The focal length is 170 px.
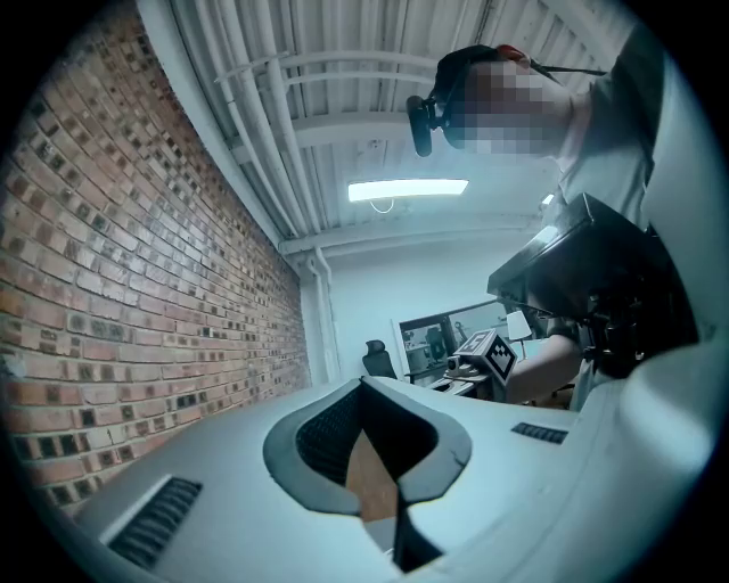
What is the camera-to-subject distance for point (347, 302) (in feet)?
8.038

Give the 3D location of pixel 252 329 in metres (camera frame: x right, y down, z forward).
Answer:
(-0.801, 0.298, 1.076)

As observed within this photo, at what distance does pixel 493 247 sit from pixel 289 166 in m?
3.612

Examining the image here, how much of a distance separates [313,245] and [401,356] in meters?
1.891

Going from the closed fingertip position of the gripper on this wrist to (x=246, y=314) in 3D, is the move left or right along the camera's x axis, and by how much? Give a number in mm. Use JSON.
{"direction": "left", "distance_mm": 821}

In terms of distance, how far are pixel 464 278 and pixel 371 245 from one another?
5.614ft

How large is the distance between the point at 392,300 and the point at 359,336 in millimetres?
716

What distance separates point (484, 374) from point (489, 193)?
3.029 m

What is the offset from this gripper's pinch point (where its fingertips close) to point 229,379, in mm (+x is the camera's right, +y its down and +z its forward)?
(-735, 441, 606)

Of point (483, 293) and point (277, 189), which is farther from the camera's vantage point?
point (483, 293)

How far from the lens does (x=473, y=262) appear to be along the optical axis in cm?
278.0

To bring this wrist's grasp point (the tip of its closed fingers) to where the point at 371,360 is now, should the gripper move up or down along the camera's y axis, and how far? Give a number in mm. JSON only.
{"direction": "down", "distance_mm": 832}

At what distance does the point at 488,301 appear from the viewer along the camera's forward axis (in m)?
2.631

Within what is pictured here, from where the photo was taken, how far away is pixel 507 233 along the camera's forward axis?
8.436 feet

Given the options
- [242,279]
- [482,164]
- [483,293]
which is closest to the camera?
[242,279]

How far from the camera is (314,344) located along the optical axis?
2.327m

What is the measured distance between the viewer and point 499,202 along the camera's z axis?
231.0 cm

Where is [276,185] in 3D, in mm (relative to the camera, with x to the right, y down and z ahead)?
(-832, -962, 1366)

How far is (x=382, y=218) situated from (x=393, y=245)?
0.543 meters

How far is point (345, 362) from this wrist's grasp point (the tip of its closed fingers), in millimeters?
2330

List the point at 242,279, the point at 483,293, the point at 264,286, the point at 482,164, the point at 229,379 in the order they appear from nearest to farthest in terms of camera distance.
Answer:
the point at 229,379, the point at 242,279, the point at 264,286, the point at 482,164, the point at 483,293

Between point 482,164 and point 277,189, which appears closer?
point 277,189

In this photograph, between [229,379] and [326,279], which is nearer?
[229,379]

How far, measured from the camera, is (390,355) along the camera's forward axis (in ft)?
7.578

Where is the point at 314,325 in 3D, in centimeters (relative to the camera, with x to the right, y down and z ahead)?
(-72.7, 54.1, 239.9)

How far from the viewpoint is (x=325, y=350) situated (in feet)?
6.815

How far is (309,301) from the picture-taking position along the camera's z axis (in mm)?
2491
